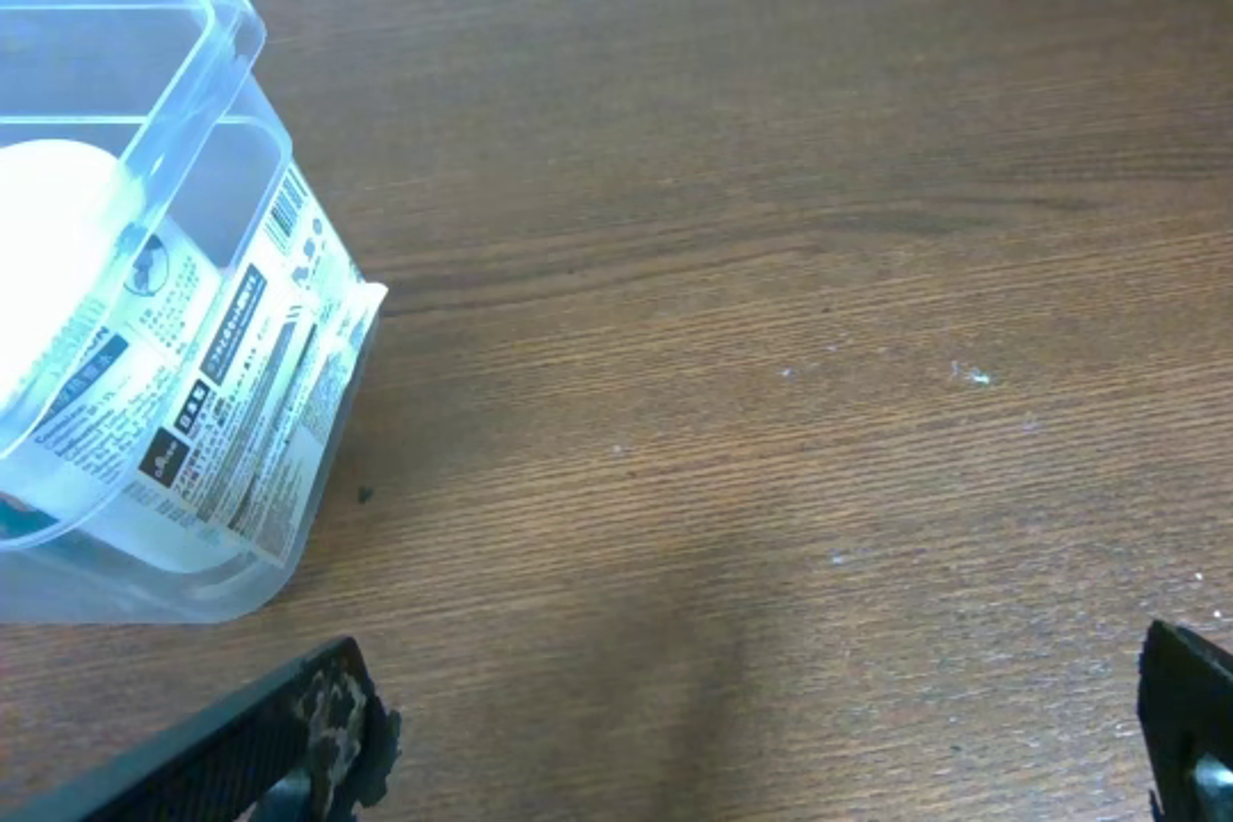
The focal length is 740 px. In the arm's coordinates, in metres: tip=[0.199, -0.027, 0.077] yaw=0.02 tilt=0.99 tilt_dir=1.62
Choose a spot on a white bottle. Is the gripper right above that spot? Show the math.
White bottle: pixel (94, 343)
Spot straight below the gripper: (739, 767)
Offset right in the picture: about -0.118 m
Offset up in the picture: about 0.060 m
Picture right, in the arm's axes = (cos(yaw), sin(yaw)) = (cos(0.02), sin(0.02)) = (1.000, 0.020)
Picture up, in the arm's axes = (-sin(yaw), cos(yaw)) = (-0.020, 1.000)
Move = offset right * picture right + offset up * picture up = -0.118 * (1.000, 0.020) + 0.060 * (-0.020, 1.000) = (-0.119, 0.058) m
Goal = tip + move = (0.199, -0.027) + (-0.119, 0.058) = (0.080, 0.031) m
Length of the move = sqrt((-0.119)^2 + 0.058^2) = 0.132 m
Lined up (within 0.02 m)? 0.132 >= 0.02, so no
